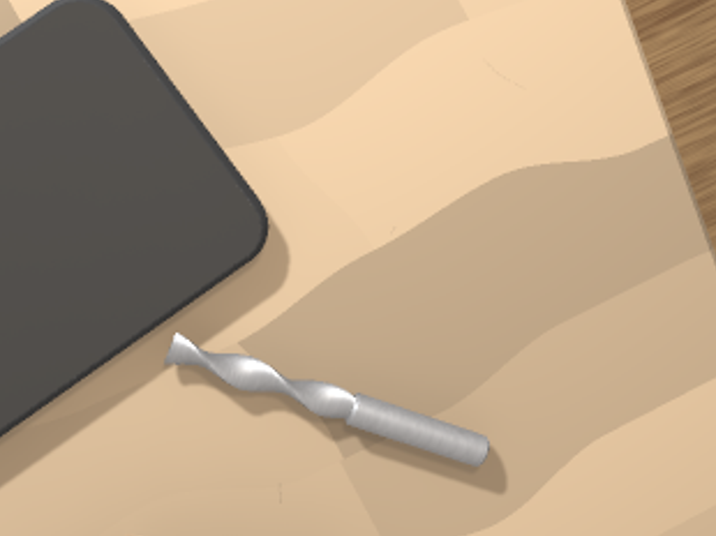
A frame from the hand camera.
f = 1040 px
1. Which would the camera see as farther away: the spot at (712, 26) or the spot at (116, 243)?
The spot at (712, 26).
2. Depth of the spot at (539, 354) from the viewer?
29.3cm.
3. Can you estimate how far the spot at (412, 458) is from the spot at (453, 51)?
11.3cm.
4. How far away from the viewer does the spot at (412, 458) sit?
29.4cm.
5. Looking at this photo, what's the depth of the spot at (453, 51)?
27.2cm.
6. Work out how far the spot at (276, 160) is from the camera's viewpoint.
27.2cm.
